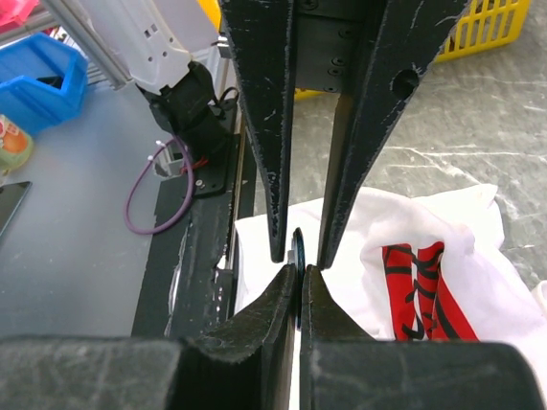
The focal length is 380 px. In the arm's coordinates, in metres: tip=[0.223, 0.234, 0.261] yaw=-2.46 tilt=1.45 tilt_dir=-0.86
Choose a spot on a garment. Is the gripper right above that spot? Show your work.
Garment: pixel (412, 254)
Going straight down, the gripper lands at: (380, 388)
Offset right in the image: about 0.045 m
Offset up in the image: about 0.075 m
Image right, in the arm's axes = (cos(yaw), sin(yaw)) = (cos(-2.46), sin(-2.46)) = (-0.777, -0.630)
Image up, in the arm's axes = (-sin(yaw), cos(yaw)) = (0.630, -0.777)
Move = offset right * image right + offset up * image up = 0.045 * (-0.777, -0.630) + 0.075 * (0.630, -0.777) = (0.012, -0.087) m
Target = tip + move = (0.223, 0.234) + (0.012, -0.087) = (0.235, 0.147) m
Distance to move = sqrt(0.012^2 + (-0.087)^2) = 0.088 m
Lined up (within 0.02 m)? 0.088 >= 0.02, so no
